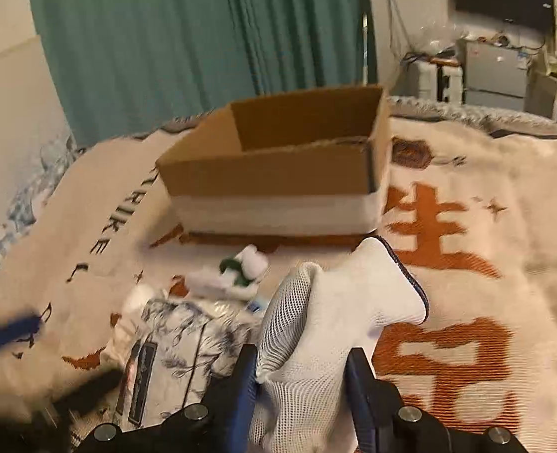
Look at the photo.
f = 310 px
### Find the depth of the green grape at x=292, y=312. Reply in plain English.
I can't spot any green grape.

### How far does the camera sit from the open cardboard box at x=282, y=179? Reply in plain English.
The z-distance from the camera to the open cardboard box at x=282, y=179 is 0.257 meters.

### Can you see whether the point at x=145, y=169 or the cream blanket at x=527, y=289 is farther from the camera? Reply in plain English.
When the point at x=145, y=169 and the cream blanket at x=527, y=289 are compared by camera distance, the farther is the point at x=145, y=169.

